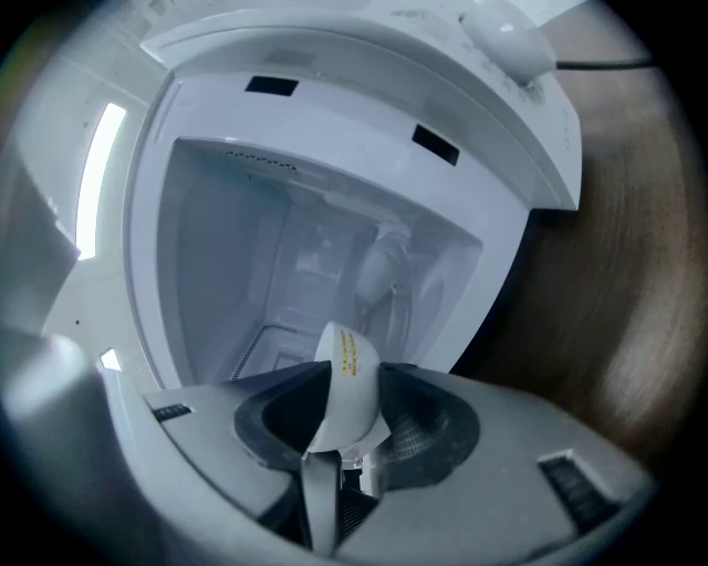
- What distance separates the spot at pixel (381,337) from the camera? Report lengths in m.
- It's 0.159 m away.
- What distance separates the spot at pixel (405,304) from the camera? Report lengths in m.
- It's 0.142 m away.
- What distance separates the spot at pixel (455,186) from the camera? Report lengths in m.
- It's 0.065 m away.
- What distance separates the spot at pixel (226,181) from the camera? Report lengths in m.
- It's 0.095 m away.
